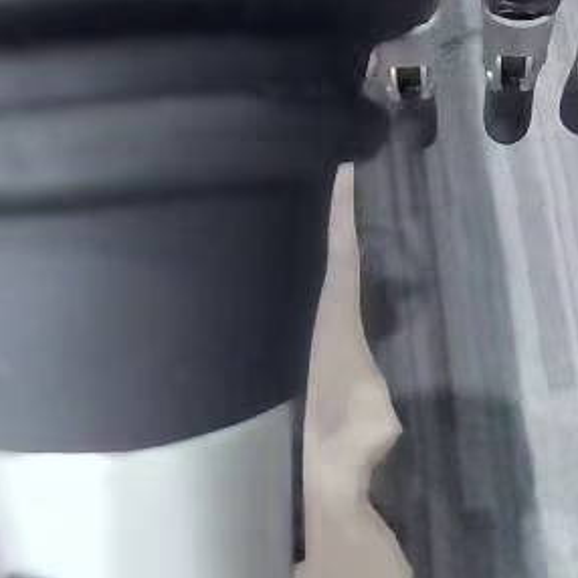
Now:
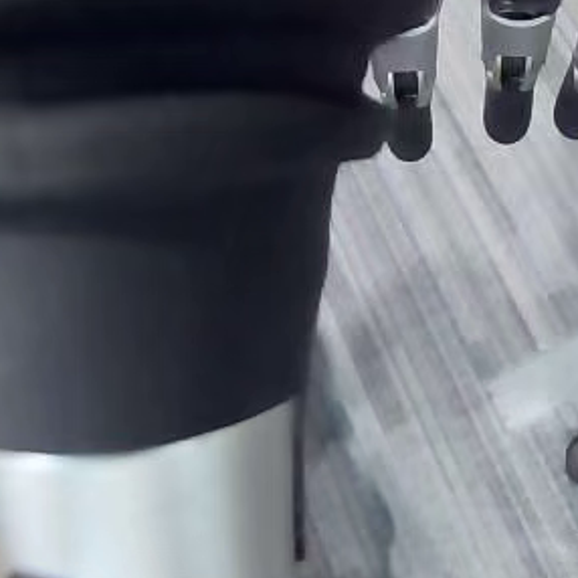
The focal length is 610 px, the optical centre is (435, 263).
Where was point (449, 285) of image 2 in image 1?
out of view
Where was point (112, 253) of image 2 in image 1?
on the gripper
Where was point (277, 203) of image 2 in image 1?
on the gripper
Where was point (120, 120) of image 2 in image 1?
on the gripper
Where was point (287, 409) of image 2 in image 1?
on the gripper
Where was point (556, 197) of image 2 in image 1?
out of view
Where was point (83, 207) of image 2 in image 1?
on the gripper
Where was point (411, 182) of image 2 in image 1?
out of view
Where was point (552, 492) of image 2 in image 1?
out of view
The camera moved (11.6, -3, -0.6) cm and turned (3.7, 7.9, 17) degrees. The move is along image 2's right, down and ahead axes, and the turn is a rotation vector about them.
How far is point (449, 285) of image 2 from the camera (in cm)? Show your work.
Match in image 1: out of view, so can't triangulate
Estimated depth ≈ 62.0 cm
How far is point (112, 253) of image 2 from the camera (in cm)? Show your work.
Match in image 1: it moves with the camera, so can't triangulate
Estimated depth ≈ 4.2 cm
